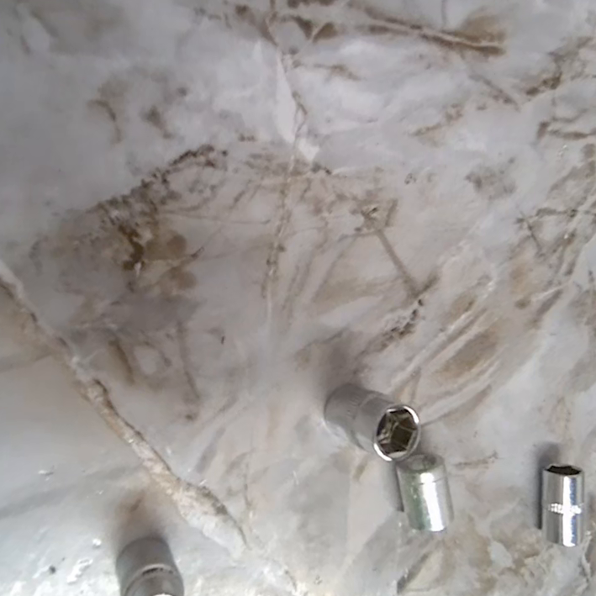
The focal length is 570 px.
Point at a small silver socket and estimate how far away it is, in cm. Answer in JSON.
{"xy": [381, 426], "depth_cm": 15.6}
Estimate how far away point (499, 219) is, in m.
0.197
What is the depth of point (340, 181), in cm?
17.6
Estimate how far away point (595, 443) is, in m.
0.221
